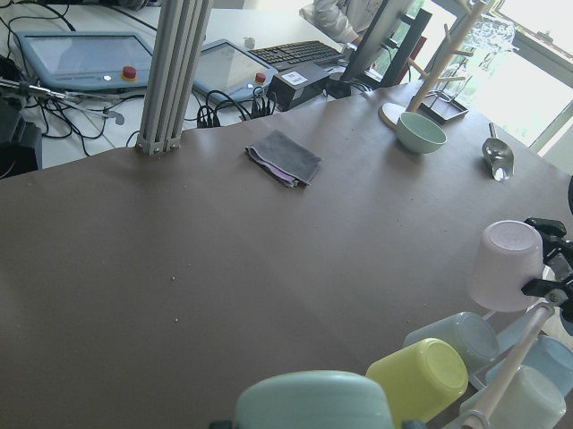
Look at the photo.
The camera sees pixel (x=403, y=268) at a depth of 72.6 cm.
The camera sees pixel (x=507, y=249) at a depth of 47.6 cm.
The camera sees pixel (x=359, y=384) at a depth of 14.0 cm.
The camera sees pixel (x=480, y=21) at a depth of 98.0 cm.
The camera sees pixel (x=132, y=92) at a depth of 95.5 cm.
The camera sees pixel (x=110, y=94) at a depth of 92.0 cm.
